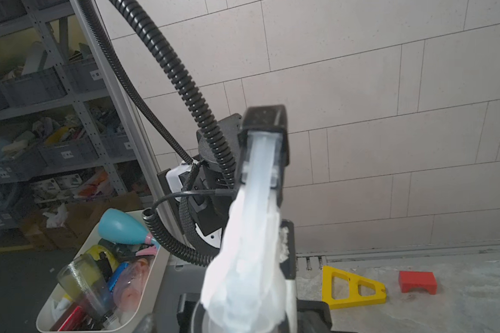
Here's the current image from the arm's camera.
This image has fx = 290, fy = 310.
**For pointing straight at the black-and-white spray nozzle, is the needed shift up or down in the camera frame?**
Camera frame says up.

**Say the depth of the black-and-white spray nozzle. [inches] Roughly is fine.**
Maybe 3 in.

